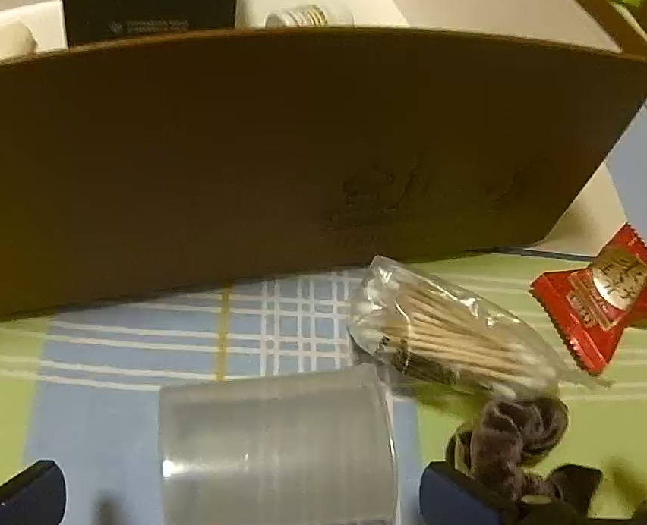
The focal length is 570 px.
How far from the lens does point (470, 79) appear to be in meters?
0.161

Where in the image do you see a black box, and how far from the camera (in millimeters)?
(149, 1), 226 millimeters

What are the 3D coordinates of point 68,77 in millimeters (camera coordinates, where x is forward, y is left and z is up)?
(121, 59, 46)

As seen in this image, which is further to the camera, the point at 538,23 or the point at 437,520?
the point at 538,23

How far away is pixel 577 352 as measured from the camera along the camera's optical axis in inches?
9.23

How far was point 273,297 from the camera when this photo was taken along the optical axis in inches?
9.02

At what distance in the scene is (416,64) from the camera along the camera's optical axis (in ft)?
0.495

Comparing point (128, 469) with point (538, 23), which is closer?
point (128, 469)

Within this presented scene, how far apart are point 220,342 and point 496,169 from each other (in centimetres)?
12.4

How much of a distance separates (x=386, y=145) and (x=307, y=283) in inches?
3.10

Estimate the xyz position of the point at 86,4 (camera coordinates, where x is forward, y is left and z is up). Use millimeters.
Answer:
(219, 100, 119)

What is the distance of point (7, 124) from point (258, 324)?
0.125 metres

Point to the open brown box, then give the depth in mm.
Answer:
(134, 180), 159 mm

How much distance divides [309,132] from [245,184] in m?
0.027

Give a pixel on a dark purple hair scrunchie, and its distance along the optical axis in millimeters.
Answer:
(514, 445), 173 millimeters

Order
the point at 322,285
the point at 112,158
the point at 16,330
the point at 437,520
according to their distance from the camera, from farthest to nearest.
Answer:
the point at 322,285, the point at 16,330, the point at 112,158, the point at 437,520

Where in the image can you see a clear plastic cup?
(279,457)

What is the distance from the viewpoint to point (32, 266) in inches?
7.00

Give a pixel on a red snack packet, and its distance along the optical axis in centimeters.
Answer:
[609,297], 23.3 centimeters

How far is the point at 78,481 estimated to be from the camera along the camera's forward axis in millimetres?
171

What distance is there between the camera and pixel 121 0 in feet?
0.730

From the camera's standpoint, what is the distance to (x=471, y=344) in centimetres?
18.7
